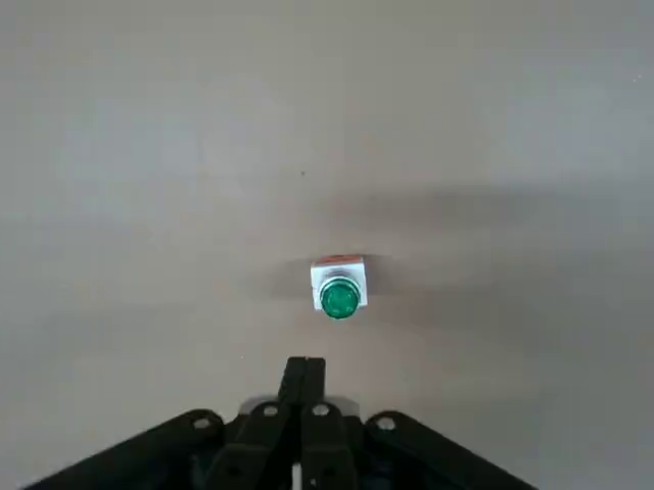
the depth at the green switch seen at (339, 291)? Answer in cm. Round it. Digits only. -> 24
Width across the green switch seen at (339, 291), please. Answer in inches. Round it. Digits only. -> 1
